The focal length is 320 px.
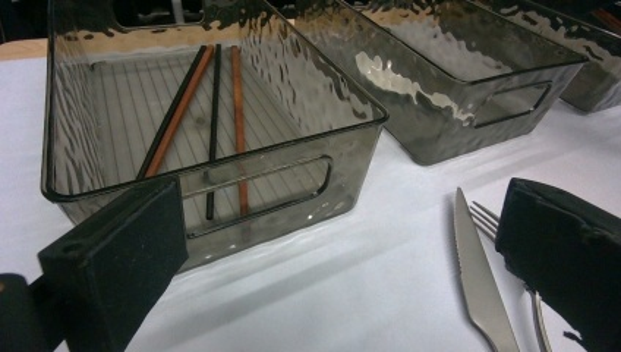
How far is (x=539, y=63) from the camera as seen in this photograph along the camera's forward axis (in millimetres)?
295

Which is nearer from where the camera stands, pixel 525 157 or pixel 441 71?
pixel 441 71

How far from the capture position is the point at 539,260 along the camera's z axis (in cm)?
7.2

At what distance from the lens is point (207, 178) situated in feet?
0.438

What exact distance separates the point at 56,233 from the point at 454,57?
41.1 centimetres

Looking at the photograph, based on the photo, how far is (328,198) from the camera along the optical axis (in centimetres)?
19.4

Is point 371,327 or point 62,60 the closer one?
point 371,327

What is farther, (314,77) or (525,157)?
(525,157)

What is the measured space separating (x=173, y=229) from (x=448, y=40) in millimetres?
398

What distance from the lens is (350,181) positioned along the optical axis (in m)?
0.191

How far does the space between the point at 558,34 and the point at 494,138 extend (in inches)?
6.98

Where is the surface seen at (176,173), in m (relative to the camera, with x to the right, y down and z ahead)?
(-0.050, -0.001, 0.119)

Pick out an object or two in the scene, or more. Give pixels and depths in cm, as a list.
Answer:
- table knife (478, 286): 18.5 cm
- fork (485, 216): 23.0 cm

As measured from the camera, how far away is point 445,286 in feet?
0.614

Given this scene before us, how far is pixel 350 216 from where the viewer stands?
0.711 ft

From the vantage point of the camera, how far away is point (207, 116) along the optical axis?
0.272 metres

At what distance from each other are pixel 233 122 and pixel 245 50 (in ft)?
0.386

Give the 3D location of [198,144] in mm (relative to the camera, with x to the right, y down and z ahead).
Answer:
(-87, -25, 247)
